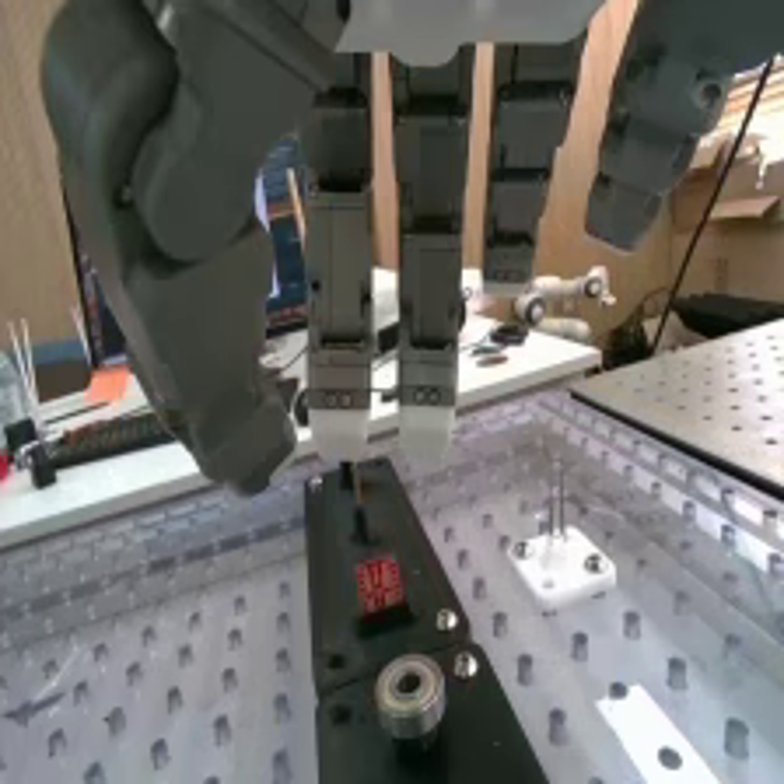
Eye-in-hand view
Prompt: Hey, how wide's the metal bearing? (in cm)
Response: 2.3 cm.

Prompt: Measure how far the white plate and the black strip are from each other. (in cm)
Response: 8.8 cm.

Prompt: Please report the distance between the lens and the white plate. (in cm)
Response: 22.5 cm.

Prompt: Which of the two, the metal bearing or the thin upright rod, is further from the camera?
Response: The thin upright rod.

